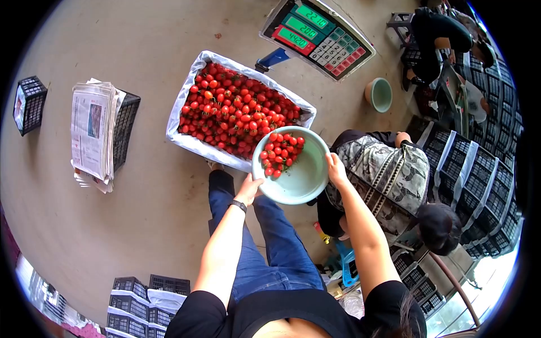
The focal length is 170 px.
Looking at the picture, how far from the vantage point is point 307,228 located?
168.9cm

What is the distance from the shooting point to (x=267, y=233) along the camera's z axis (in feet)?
2.30

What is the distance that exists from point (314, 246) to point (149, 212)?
1.81 m

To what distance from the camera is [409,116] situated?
48.87 inches

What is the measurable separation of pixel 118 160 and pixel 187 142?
608 mm

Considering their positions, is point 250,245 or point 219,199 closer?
point 250,245

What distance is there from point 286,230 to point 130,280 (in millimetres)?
2147

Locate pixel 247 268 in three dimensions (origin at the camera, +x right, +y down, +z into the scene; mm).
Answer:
(-52, 295, 485)

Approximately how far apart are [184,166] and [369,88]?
138.5 cm

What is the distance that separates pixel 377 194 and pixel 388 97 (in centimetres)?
110.7

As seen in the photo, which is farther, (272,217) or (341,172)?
(272,217)

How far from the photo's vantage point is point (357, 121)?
1.17 m

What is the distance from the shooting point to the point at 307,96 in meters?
0.99

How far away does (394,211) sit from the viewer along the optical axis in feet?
1.61

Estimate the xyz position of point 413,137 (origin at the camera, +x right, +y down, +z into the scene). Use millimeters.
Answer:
(1562, -381, 1270)

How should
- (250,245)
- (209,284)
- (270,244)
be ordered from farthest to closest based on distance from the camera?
(270,244) → (250,245) → (209,284)

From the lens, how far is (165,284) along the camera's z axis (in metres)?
1.42

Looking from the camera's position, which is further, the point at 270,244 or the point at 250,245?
the point at 270,244

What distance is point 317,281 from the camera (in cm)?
48.8

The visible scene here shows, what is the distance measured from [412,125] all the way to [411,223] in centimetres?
144.0

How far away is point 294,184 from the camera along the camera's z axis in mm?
649

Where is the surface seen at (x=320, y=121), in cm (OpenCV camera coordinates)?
(38.0, -35.5, 109.4)

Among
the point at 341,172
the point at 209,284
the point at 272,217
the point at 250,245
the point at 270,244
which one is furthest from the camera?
the point at 272,217
